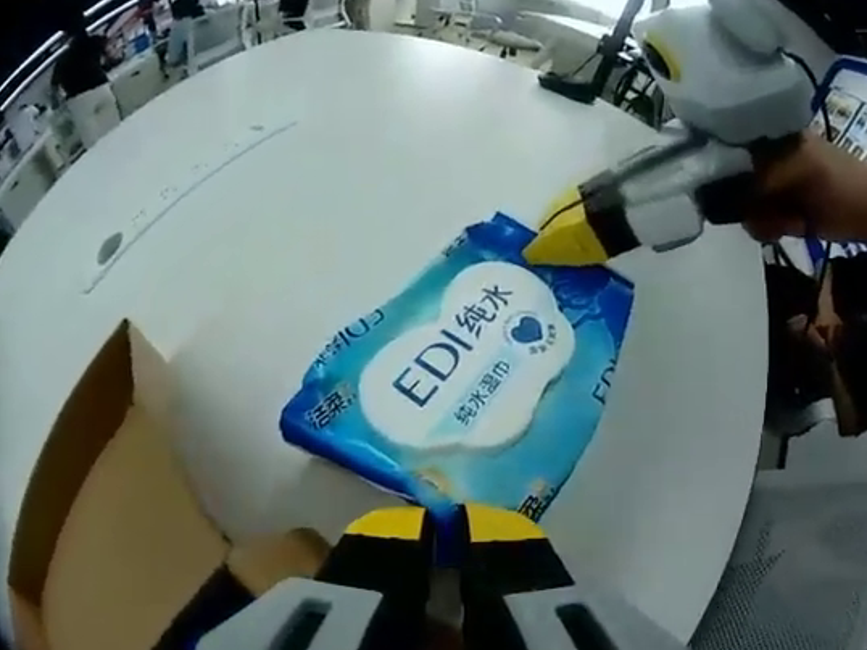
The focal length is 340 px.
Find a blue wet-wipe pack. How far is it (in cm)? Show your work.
Position in the image: (461, 392)
Endpoints: (371, 314), (593, 433)
Size in the image = √((593 − 371)² + (433 − 314)²) = 252 px
Actual size ≈ 11.5 cm
Depth = focal length × actual size / size in the image = 340 × 11.5 / 252 = 15.5 cm
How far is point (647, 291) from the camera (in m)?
0.238
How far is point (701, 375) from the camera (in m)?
0.211
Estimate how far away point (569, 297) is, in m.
0.165
